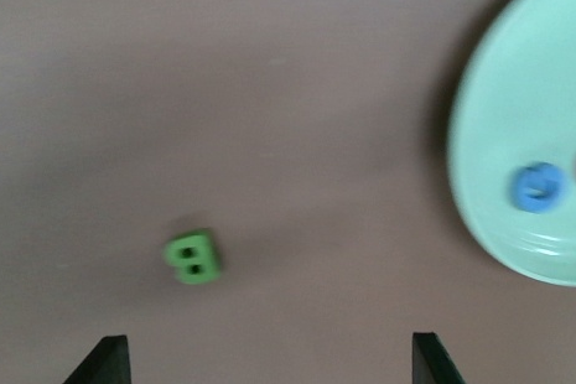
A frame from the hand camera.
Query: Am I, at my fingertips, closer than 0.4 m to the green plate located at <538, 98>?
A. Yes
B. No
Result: A
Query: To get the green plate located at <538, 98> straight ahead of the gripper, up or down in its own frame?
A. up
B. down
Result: A
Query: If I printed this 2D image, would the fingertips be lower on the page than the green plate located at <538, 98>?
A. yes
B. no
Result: A
